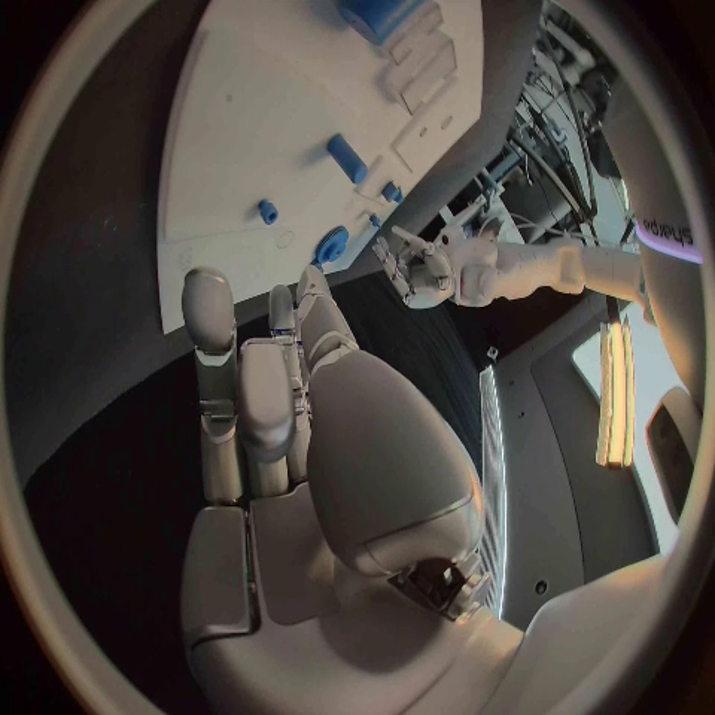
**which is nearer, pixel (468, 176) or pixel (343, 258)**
Pixel (343, 258)

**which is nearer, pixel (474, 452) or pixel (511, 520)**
Pixel (511, 520)

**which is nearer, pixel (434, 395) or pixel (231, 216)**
Pixel (231, 216)

